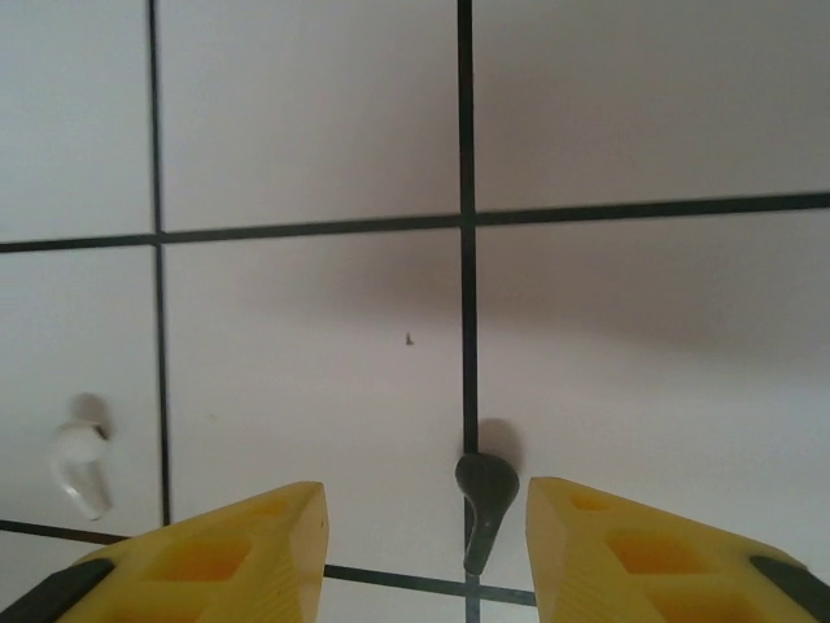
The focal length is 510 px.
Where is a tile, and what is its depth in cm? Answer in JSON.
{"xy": [311, 326], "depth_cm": 14.9}
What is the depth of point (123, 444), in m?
0.169
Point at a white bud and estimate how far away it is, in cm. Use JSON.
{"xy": [79, 456], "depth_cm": 17.2}
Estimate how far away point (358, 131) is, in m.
0.143
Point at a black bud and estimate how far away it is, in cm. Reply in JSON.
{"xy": [485, 500], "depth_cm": 12.9}
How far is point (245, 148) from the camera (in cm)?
15.3
